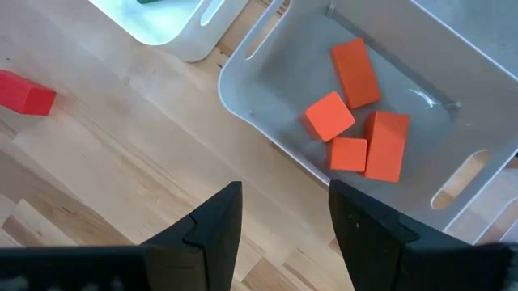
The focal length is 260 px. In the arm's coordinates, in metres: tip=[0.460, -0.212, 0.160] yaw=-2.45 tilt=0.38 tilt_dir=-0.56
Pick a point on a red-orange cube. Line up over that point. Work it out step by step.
Red-orange cube: pixel (348, 150)
Where the gripper would land: (293, 164)
Error right in the picture ≈ 0.049 m
Error up in the picture ≈ 0.015 m
Picture right, in the arm's axes = (cos(yaw), sin(yaw)) = (cos(-2.45), sin(-2.45)) = (-0.770, -0.638)
Picture up, in the arm's axes = (-sin(yaw), cos(yaw)) = (0.638, -0.770)
Move = error right × picture right + error up × picture up = 0.049 × (-0.770, -0.638) + 0.015 × (0.638, -0.770) = (-0.028, -0.043) m
Target = tip + move = (0.460, -0.212) + (-0.028, -0.043) = (0.432, -0.255) m
Distance to move = √((-0.028)² + (-0.043)²) = 0.051 m
Lined up before the move (within 0.02 m)? 0.051 ≥ 0.02, so no
